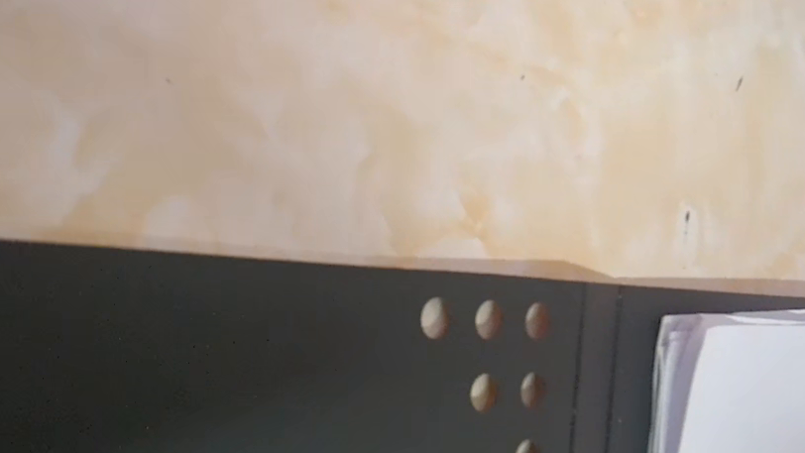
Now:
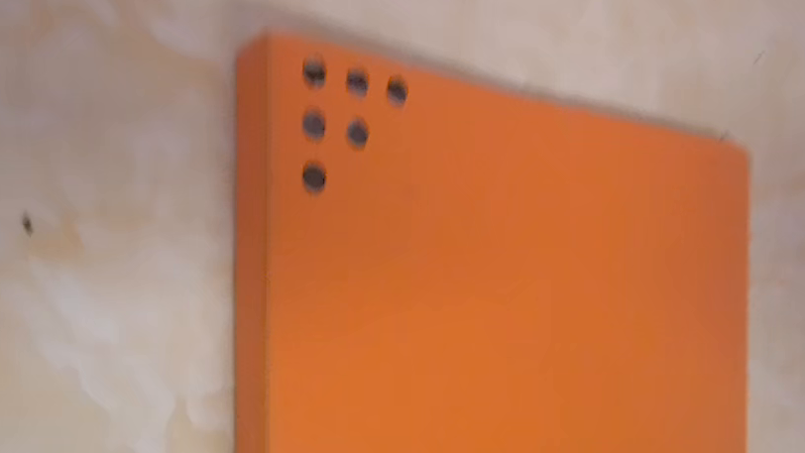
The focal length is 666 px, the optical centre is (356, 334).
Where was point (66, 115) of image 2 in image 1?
out of view
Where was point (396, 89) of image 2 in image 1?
moved
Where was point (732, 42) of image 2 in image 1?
[705, 58]
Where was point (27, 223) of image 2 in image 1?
out of view
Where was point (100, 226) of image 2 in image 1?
out of view
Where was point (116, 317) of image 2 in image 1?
out of view
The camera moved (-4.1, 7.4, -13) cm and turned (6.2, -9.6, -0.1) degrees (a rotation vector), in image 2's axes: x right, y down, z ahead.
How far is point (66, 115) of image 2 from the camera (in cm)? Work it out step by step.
In image 1: out of view, so can't triangulate
Estimated depth ≈ 19.0 cm
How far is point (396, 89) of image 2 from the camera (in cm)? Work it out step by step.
In image 1: it moved, so can't triangulate
Estimated depth ≈ 22.0 cm
